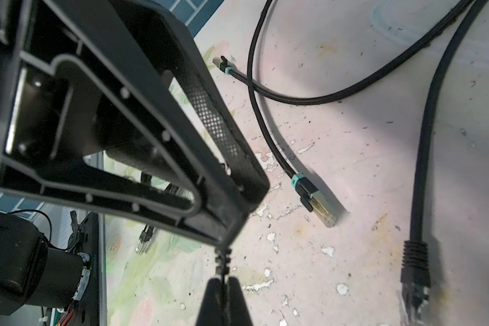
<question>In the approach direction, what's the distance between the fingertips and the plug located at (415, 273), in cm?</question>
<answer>Around 3.9 centimeters forward.</answer>
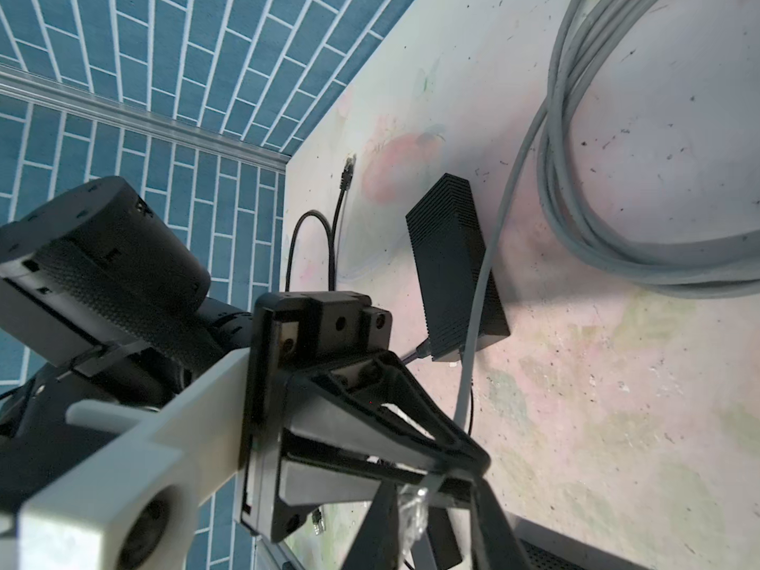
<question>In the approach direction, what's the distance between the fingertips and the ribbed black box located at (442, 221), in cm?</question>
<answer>Around 24.2 centimeters forward.</answer>
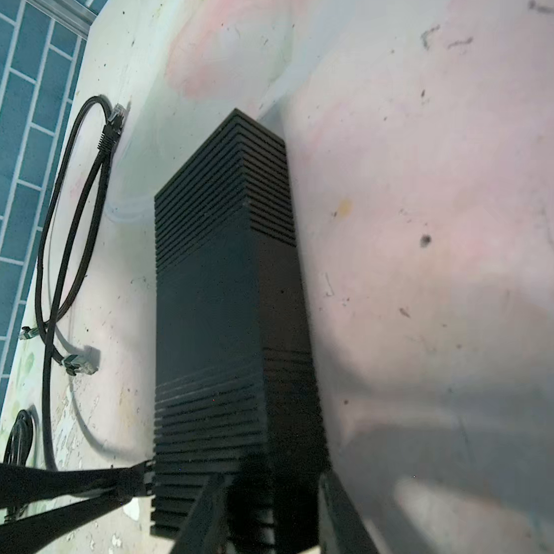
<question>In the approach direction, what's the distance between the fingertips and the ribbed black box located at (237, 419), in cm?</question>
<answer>Around 1.1 centimeters forward.</answer>
